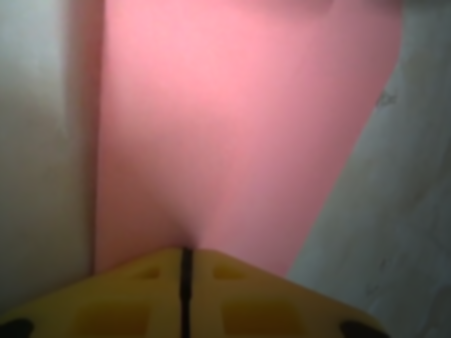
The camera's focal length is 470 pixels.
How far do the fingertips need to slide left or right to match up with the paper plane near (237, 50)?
0.4 inches right
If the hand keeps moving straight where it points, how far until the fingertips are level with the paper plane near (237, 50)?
0.6 inches
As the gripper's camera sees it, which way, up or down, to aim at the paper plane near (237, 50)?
up
